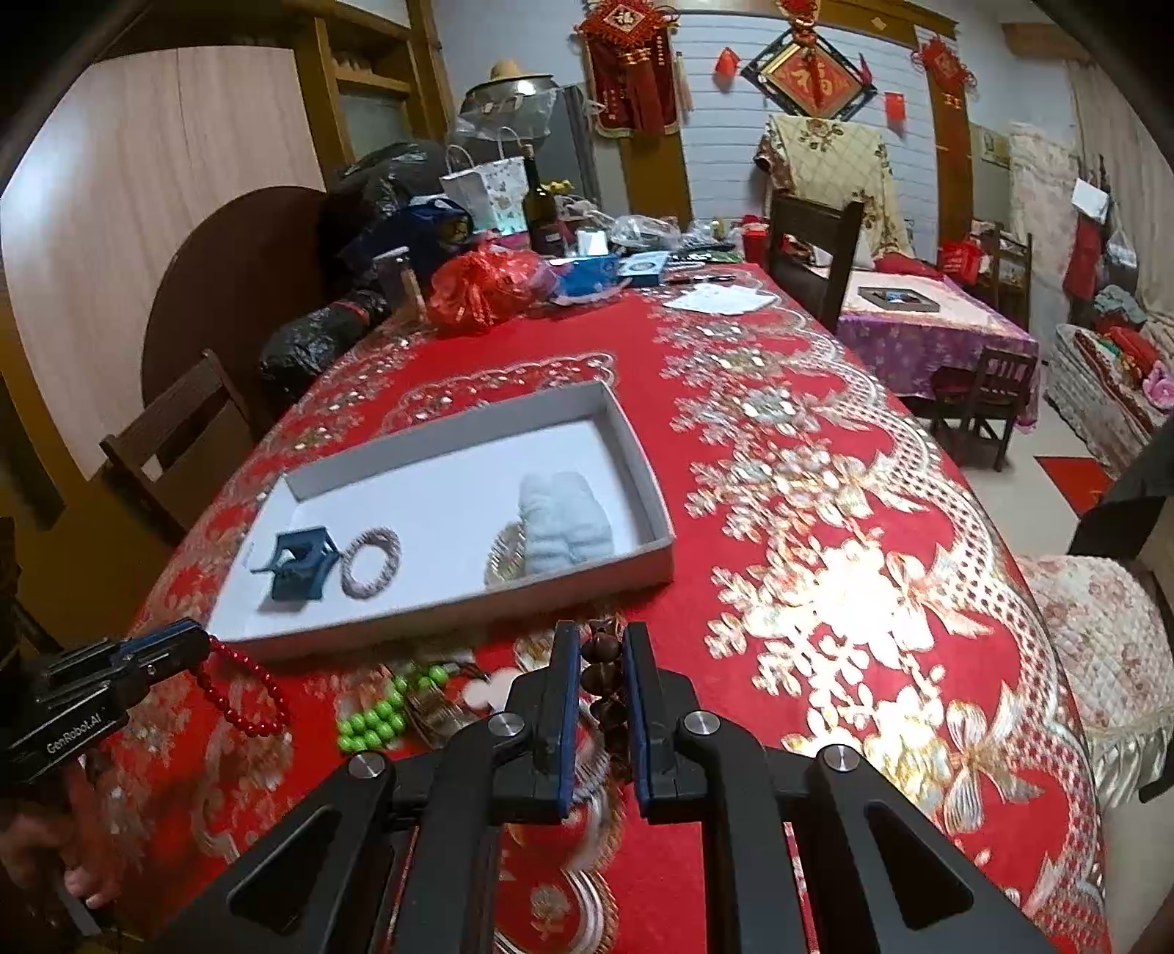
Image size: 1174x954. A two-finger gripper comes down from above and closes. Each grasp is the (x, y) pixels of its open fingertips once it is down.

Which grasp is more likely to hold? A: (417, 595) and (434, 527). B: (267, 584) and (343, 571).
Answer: B

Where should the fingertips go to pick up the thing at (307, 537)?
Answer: [[306, 606], [368, 522]]

